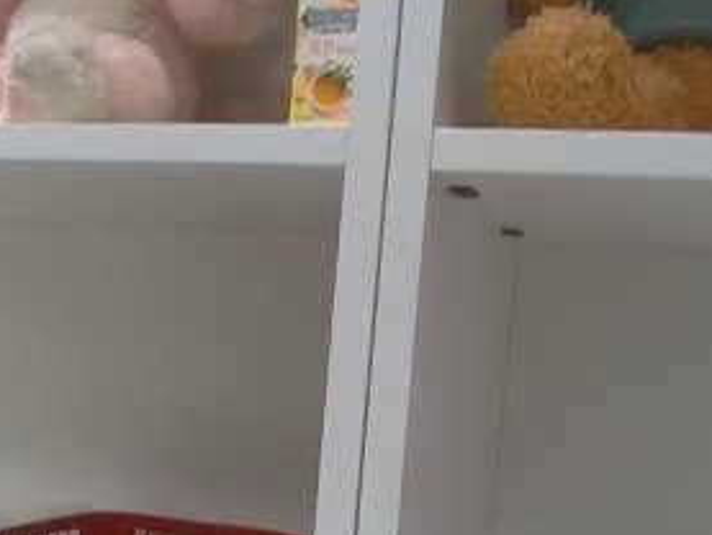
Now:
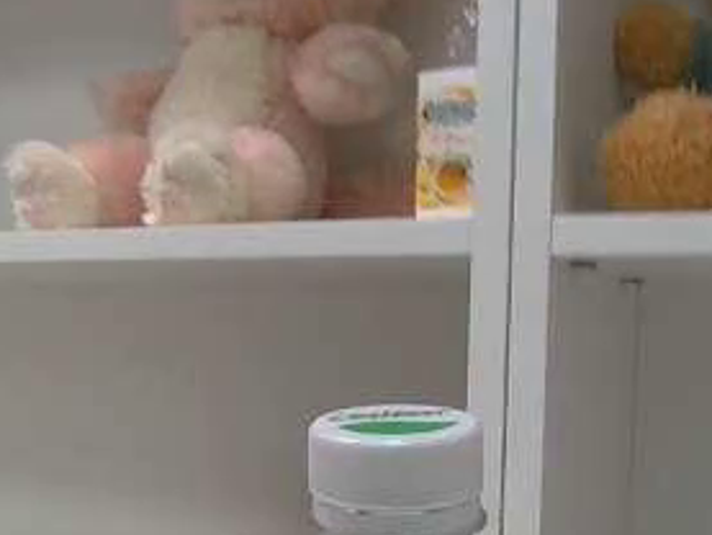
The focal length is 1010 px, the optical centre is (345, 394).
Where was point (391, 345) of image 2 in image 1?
[259, 294]
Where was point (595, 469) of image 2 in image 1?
[465, 420]
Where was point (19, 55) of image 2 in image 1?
out of view
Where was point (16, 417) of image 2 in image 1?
out of view
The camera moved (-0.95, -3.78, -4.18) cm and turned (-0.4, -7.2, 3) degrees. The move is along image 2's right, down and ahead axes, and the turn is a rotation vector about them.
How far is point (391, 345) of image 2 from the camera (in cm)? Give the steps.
In image 1: (259, 294)
Lens distortion: small
With the camera's turn undone = (259, 294) rotated by (0.4, 7.2, -3) degrees = (381, 288)
Disparity in y = 288 - 345 = -57 px
Pixels from centre = 288 - 394 = -106 px
Depth = (focal length * move down - pixels from centre * move ahead) / disparity = (1010 * (-3.78) - (-106) * (-4.18)) / (-57) = (-3817.8 - 443.08) / (-57) = -4260.88 / (-57) = 74.8 cm
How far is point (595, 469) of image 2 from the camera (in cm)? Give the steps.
In image 1: (465, 420)
Lens distortion: small
With the camera's turn undone = (465, 420) rotated by (0.4, 7.2, -3) degrees = (597, 404)
Disparity in y = 404 - 469 = -65 px
Pixels from centre = 404 - 394 = 10 px
Depth = (focal length * move down - pixels from centre * move ahead) / disparity = (1010 * (-3.78) - 10 * (-4.18)) / (-65) = (-3817.8 - (-41.8)) / (-65) = -3776 / (-65) = 58.1 cm
